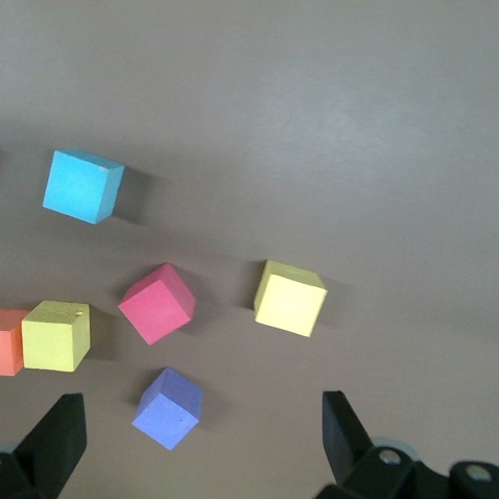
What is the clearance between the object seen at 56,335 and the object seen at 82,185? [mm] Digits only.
120
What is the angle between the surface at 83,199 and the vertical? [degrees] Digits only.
90
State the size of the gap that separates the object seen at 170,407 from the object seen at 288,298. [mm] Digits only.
140
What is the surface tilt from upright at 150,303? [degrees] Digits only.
89
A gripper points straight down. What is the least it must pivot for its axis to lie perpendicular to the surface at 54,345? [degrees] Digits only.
1
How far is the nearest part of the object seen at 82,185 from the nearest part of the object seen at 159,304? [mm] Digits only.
79
